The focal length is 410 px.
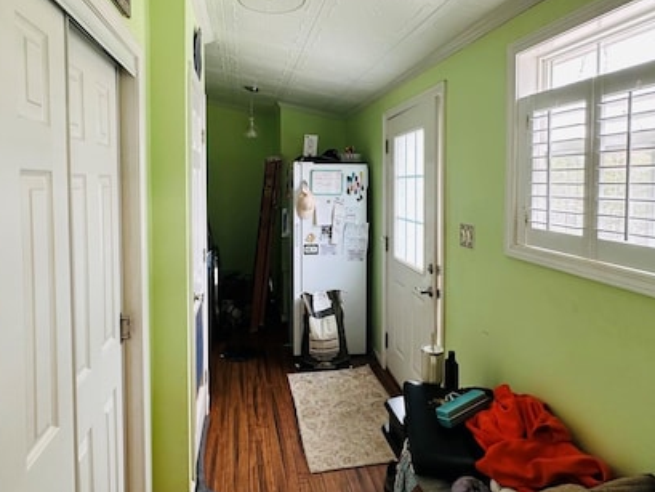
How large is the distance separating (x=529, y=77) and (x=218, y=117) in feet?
12.4

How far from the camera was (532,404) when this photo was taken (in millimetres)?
1586

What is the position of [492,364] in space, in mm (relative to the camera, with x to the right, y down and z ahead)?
(741, 515, 1965)

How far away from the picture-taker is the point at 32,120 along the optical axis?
0.75m

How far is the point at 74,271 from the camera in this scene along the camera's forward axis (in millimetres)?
984

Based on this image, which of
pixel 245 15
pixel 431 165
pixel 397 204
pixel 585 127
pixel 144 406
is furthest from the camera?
pixel 397 204

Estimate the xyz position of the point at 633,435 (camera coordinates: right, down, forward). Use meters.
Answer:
(0.87, 0.53, 1.29)

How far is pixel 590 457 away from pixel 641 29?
4.26ft

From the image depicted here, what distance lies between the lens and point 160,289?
5.65 feet

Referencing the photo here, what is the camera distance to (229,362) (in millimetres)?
3494

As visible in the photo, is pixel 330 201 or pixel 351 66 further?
pixel 330 201

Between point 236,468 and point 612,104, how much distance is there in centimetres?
230

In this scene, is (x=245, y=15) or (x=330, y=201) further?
(x=330, y=201)

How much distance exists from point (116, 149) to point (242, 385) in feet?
7.28

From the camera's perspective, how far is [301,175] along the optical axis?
3361 millimetres

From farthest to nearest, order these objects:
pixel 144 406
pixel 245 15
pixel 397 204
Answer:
1. pixel 397 204
2. pixel 245 15
3. pixel 144 406

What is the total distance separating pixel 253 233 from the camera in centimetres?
493

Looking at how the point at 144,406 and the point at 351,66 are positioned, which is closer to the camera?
the point at 144,406

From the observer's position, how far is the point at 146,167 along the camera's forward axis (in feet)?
5.15

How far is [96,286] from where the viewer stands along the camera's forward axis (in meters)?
1.22

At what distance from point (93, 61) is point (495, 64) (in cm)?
160

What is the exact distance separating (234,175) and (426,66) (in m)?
2.96

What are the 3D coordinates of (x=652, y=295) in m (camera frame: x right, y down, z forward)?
(0.87, 0.12, 1.17)
